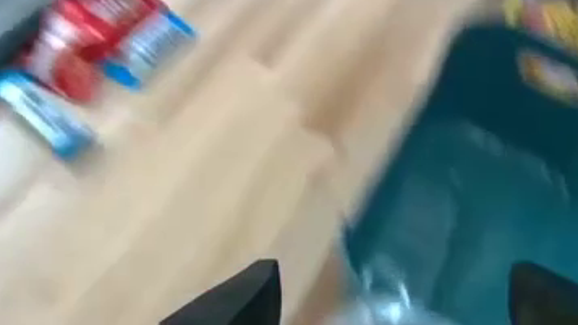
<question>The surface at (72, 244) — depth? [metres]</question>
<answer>approximately 0.41 m</answer>
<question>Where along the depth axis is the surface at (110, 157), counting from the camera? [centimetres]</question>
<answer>approximately 45 cm</answer>
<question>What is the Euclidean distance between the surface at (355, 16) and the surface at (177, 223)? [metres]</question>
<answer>approximately 0.30 m</answer>
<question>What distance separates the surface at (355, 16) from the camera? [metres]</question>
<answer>approximately 0.58 m</answer>
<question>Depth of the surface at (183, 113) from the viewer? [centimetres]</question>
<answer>approximately 48 cm</answer>
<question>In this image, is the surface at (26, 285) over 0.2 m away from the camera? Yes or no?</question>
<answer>yes</answer>
